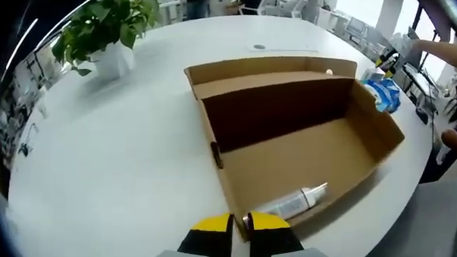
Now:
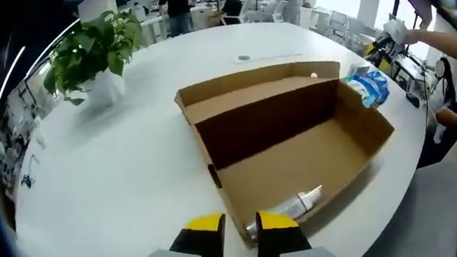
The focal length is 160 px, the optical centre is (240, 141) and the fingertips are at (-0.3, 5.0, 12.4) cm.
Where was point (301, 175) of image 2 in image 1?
[308, 170]
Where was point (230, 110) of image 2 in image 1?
[240, 90]
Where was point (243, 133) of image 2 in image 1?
[252, 117]
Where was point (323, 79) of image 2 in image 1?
[339, 76]
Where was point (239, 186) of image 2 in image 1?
[242, 171]
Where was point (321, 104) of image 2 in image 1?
[334, 101]
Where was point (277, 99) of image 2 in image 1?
[289, 88]
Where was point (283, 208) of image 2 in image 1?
[285, 201]
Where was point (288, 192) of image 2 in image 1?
[292, 185]
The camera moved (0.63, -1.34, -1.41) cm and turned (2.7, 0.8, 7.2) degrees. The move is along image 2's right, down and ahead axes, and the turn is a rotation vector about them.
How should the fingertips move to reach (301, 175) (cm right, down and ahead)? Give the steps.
Match in image 1: (308, 170)
Lens distortion: small
Corrected for the turn = (308, 170) rotated by (-2.7, -0.8, -7.2) degrees = (310, 169)
Parallax in x = 310 - 301 = 9 px, too small to triangulate
Depth ≈ 23.8 cm
Right of the camera ≈ 9.6 cm
Down from the camera ≈ 5.4 cm
From the fingertips = (right, down, depth) - fingertips = (9.6, 5.4, 23.8) - (-0.3, 5.0, 12.4) = (9.9, 0.4, 11.4) cm
If I closed now, would that point be between the fingertips? no
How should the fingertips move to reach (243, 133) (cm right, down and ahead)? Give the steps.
Match in image 1: (252, 117)
Lens distortion: small
Corrected for the turn = (252, 117) rotated by (-2.7, -0.8, -7.2) degrees = (247, 123)
Parallax in y = 123 - 133 = -10 px
Pixels from centre = 123 - 141 = -18 px
Depth = (focal length × move down - pixels from centre × move ahead) / parallax = (160 × (-1.34) - (-18) × (-1.41)) / (-10) = (-214.4 - 25.38) / (-10) = -239.78 / (-10) = 24.0 cm
Right of the camera = (x - centre x) × depth / focal length = (243 - 240) × 24.0 / 160 = 0.5 cm
Down from the camera = (y - centre y) × depth / focal length = (133 - 141) × 24.0 / 160 = -1.2 cm
From the fingertips = (right, down, depth) - fingertips = (0.5, -1.2, 24.0) - (-0.3, 5.0, 12.4) = (0.8, -6.2, 11.6) cm
If I closed now, would that point be between the fingertips? no
